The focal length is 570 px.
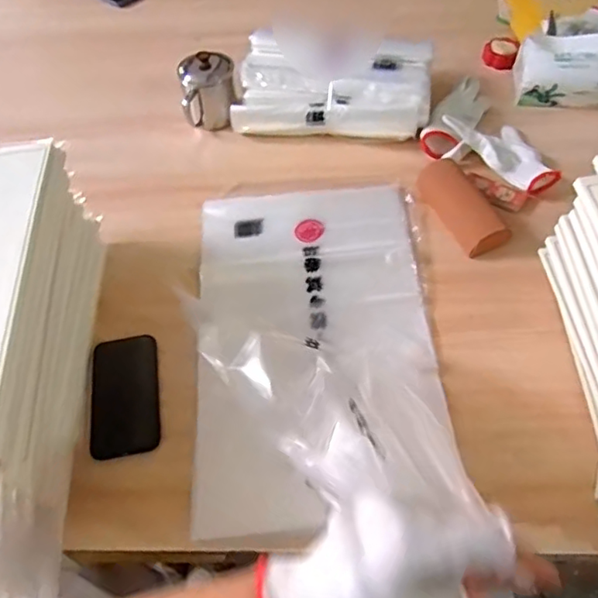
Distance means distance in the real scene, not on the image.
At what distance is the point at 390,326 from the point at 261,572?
0.416 metres

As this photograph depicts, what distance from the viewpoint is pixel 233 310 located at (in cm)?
74.0

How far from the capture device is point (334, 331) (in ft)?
2.329

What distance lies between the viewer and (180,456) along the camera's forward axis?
647 millimetres

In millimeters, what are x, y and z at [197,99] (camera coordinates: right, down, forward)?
(-164, -321, 917)

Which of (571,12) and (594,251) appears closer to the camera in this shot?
(594,251)

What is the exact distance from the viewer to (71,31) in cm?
109.0

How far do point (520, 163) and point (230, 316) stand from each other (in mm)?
482

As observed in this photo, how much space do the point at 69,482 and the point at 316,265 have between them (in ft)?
1.289

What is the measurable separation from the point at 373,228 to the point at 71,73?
0.615 meters

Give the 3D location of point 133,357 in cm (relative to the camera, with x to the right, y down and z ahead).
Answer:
(-20.4, 7.2, 70.2)

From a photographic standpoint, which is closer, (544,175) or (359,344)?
(359,344)

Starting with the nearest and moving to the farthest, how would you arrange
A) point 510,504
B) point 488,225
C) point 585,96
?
point 510,504 → point 488,225 → point 585,96

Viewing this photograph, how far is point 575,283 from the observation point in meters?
0.667

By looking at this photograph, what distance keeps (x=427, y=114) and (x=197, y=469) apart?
62.0 centimetres

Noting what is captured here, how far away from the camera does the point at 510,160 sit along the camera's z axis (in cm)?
84.1

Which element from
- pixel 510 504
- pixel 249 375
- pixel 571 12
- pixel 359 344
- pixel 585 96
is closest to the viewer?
pixel 249 375

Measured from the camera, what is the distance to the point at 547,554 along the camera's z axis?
564 millimetres

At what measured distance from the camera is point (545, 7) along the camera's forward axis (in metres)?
1.053

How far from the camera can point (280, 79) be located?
2.910 feet

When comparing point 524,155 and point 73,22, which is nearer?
point 524,155

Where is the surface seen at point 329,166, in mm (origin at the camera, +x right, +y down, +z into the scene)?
(50, -217, 937)

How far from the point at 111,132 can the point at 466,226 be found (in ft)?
1.926
